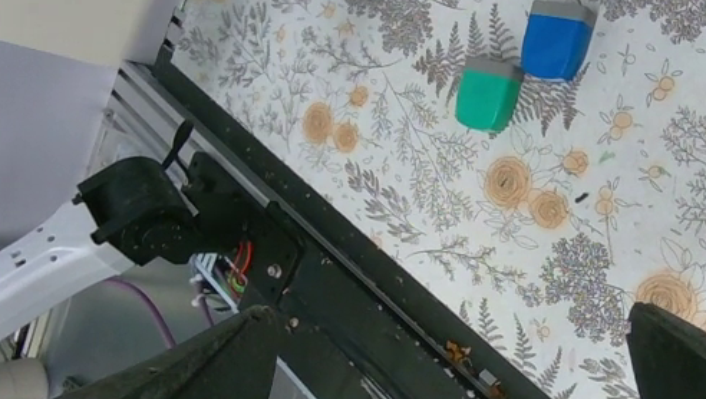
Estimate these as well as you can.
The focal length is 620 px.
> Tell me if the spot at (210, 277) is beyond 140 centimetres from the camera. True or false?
false
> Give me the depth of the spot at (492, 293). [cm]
47.1 centimetres
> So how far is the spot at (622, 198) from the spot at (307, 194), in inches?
12.3 inches
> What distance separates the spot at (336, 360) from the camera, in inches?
22.7 inches
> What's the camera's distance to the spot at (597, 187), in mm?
418 millimetres
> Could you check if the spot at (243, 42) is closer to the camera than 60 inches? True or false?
true
